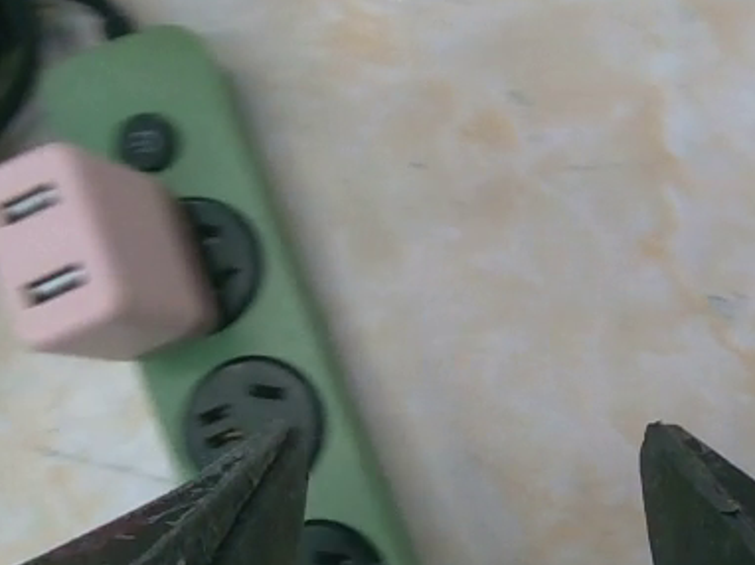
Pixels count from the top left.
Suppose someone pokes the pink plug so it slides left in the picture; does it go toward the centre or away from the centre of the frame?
away from the centre
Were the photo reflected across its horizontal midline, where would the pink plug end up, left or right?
left
